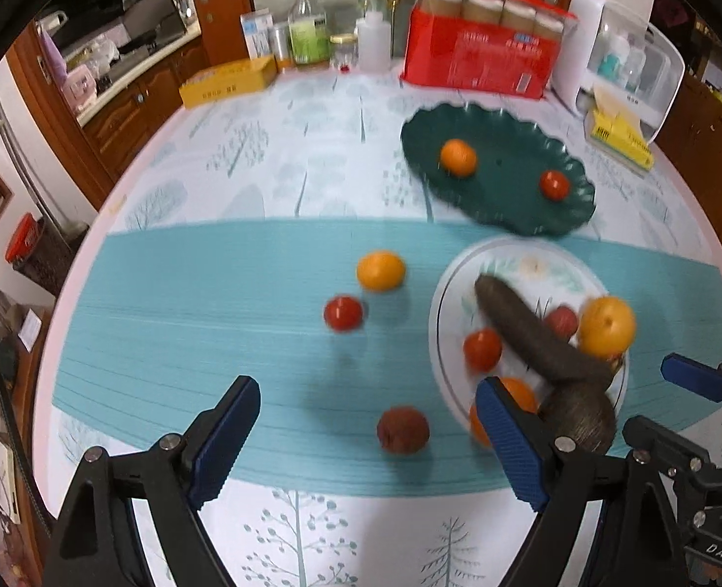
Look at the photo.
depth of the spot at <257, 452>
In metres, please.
0.181 m or so.
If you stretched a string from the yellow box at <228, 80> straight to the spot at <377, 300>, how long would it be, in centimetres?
Close to 50.7 cm.
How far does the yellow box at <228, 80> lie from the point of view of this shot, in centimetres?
Close to 41.6 cm.
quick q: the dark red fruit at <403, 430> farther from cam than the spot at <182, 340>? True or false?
False.
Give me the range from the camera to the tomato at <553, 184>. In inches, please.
Depth: 10.5 in.
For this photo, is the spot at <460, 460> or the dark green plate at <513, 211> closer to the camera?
I'd say the spot at <460, 460>.
